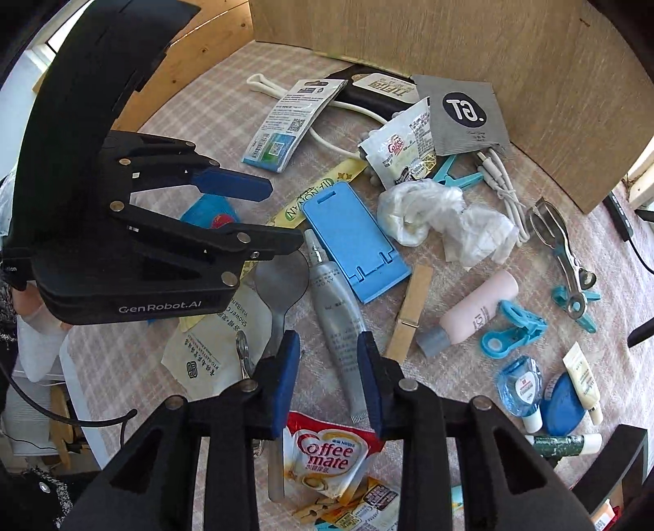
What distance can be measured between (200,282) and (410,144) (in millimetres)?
139

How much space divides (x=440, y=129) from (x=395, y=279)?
0.369 ft

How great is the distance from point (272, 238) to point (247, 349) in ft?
0.231

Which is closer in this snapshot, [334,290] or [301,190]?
[334,290]

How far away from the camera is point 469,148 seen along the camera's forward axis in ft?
0.470

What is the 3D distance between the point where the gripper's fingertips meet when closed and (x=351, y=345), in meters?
0.018

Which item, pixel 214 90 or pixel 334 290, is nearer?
pixel 334 290

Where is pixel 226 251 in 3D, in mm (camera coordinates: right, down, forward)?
(-43, -9, 101)

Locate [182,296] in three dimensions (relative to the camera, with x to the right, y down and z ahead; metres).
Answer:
(-0.051, 0.008, 0.078)

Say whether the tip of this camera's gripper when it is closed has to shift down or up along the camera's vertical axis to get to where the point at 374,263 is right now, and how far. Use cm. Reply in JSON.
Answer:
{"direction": "up", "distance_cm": 4.2}

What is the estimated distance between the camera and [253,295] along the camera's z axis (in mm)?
161

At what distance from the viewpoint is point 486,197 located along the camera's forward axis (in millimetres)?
153

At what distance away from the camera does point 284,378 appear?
8.3 centimetres

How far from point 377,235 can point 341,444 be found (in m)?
0.131

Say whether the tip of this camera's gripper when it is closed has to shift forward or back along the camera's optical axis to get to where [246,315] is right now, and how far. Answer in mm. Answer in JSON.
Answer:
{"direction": "forward", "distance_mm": 28}

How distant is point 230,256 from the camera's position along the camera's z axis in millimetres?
105

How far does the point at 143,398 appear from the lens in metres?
0.166

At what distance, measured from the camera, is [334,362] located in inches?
5.72

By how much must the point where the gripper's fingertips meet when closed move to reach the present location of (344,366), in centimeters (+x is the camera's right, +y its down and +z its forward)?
(0.9, 1.8, 1.1)

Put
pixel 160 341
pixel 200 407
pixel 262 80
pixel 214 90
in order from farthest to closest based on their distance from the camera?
pixel 214 90, pixel 262 80, pixel 160 341, pixel 200 407

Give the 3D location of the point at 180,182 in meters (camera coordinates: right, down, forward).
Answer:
(-0.091, -0.056, 0.129)

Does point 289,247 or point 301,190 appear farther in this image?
point 301,190

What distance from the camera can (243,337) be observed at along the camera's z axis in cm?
14.7

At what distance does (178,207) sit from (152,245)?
0.505 feet

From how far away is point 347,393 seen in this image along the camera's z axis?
0.138 metres

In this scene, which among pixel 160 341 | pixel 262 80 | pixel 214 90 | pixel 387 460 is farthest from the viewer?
pixel 214 90

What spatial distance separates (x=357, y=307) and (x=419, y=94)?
16.2 cm
